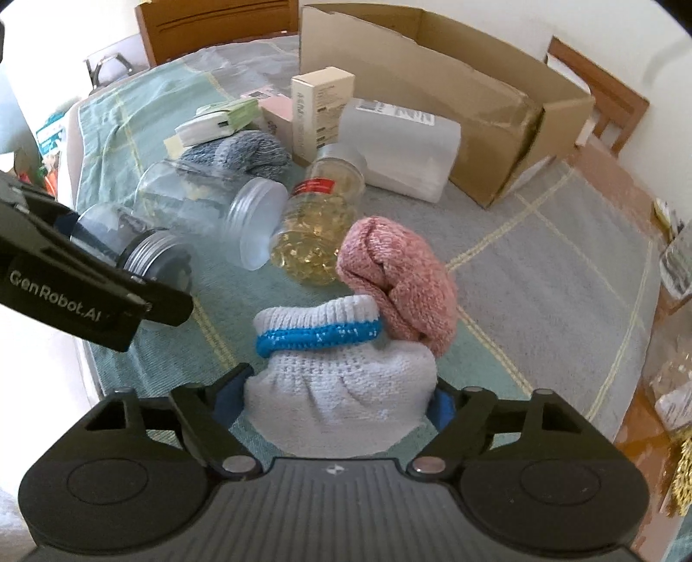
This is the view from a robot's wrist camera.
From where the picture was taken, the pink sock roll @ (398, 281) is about 11.6 cm away.
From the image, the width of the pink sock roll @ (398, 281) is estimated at 3.0 cm.
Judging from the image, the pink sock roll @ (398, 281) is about 6.1 cm long.
